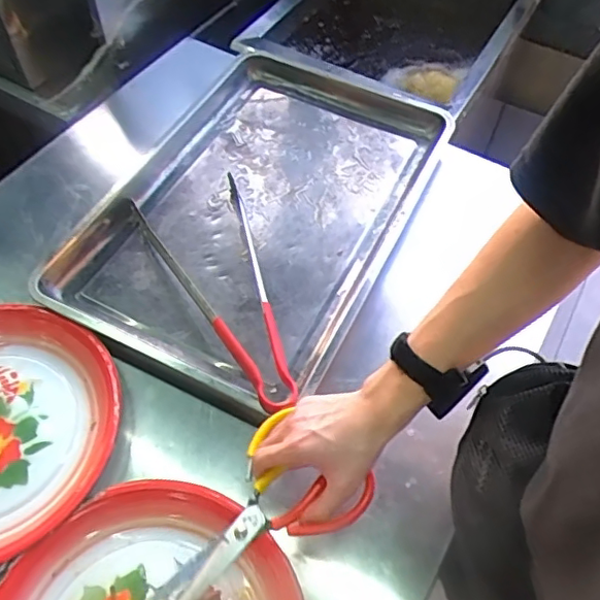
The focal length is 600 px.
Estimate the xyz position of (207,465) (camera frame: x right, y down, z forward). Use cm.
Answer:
(-10.5, 18.8, 67.8)

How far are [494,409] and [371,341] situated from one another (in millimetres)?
262

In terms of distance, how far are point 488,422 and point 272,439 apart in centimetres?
19.9

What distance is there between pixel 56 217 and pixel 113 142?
21.0 cm

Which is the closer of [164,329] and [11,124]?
[164,329]

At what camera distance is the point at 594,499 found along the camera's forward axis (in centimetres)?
30.9

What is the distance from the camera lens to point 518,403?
481 millimetres

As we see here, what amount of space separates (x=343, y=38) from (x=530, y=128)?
59.5 centimetres

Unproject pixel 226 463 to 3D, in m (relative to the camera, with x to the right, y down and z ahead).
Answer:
(-0.084, 0.186, 0.678)

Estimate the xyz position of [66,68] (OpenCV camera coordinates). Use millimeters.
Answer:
(-416, -412, 1062)

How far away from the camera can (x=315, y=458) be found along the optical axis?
54.6 cm

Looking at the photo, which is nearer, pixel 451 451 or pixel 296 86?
pixel 451 451

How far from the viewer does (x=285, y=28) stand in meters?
1.181

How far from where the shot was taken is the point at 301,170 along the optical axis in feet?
3.013

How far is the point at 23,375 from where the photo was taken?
71.2 cm

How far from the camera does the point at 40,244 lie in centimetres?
82.3

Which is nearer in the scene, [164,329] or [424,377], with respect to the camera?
[424,377]

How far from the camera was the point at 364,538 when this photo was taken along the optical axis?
0.622 m

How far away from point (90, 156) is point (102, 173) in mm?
34

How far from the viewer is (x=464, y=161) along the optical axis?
2.937 ft

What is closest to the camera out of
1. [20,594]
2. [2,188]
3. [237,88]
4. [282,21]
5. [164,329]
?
[20,594]

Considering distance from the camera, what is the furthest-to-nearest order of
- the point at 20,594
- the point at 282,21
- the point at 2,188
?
the point at 282,21 > the point at 2,188 > the point at 20,594

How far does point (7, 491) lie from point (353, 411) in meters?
0.382
